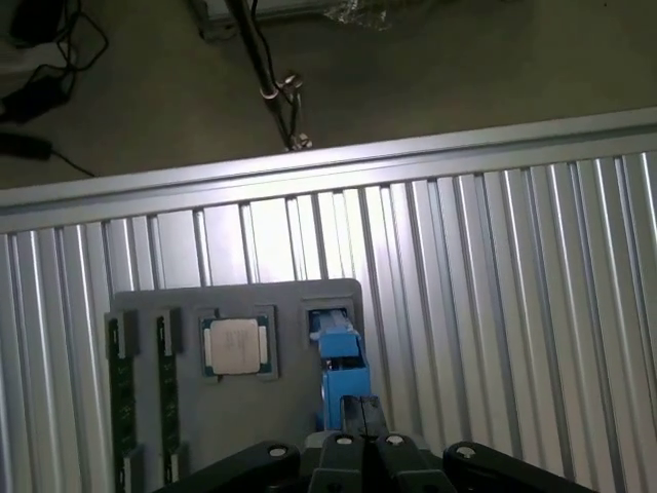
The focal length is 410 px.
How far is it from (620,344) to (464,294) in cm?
13.7

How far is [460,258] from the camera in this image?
33.4 centimetres

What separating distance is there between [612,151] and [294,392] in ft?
1.09

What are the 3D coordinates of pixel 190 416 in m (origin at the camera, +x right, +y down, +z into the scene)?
(-0.108, 0.130, 0.317)

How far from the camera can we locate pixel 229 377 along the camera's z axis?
318 millimetres

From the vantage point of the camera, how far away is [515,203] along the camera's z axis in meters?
0.34

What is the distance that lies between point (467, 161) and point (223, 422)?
291 mm

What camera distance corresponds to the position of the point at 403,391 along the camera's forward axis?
32.9cm

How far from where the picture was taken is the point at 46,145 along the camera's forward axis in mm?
1184

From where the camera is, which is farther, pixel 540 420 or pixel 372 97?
pixel 372 97

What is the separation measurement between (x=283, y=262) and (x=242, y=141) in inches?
36.69

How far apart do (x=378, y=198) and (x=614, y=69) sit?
1241 millimetres

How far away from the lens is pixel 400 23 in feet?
3.84

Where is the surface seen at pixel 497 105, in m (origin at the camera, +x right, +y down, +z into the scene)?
(0.487, -0.419, 1.152)

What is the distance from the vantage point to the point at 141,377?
0.32 m

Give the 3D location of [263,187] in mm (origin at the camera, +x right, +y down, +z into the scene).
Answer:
(-54, -53, 337)

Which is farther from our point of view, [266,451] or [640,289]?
[640,289]

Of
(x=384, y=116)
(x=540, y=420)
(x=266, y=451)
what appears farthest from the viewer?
(x=384, y=116)

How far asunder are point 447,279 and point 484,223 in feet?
0.19

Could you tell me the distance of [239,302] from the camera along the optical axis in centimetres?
32.3

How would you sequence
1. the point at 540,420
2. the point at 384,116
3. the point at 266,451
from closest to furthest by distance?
the point at 266,451
the point at 540,420
the point at 384,116

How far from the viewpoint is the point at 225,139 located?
1.18 metres

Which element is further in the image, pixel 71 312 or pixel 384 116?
pixel 384 116
